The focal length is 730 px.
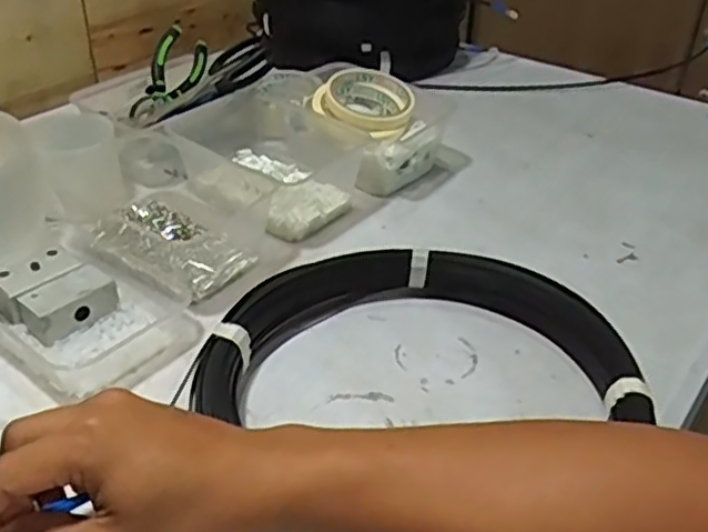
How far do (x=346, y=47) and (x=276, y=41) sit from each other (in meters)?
0.099

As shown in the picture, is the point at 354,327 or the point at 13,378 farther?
the point at 354,327

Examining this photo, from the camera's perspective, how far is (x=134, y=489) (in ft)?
1.049

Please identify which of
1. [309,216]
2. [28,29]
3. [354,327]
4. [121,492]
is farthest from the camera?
[28,29]

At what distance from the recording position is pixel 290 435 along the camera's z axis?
0.359 meters

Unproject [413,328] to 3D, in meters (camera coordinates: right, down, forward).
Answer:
(0.045, 0.047, 0.559)

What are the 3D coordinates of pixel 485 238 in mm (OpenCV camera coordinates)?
(119, -25, 667)

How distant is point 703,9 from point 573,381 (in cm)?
111.3

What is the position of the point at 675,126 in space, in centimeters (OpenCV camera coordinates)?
(38.6, -16.8, 88.7)

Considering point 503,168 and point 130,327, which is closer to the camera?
point 130,327

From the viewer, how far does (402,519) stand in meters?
0.327

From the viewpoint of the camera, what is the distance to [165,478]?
325mm

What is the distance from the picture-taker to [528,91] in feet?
3.083

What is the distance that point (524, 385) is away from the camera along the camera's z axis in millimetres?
506

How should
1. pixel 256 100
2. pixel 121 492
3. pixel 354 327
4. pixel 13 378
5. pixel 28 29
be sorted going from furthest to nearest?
pixel 28 29
pixel 256 100
pixel 354 327
pixel 13 378
pixel 121 492

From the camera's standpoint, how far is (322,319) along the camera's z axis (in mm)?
569

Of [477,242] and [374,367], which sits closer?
[374,367]

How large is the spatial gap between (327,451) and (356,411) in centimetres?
14.5

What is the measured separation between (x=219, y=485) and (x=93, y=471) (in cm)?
5.5

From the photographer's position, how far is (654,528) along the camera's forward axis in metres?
0.309

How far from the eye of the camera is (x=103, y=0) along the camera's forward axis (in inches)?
39.43

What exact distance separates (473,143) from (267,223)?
0.268 metres

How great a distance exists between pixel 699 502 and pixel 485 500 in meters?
0.089
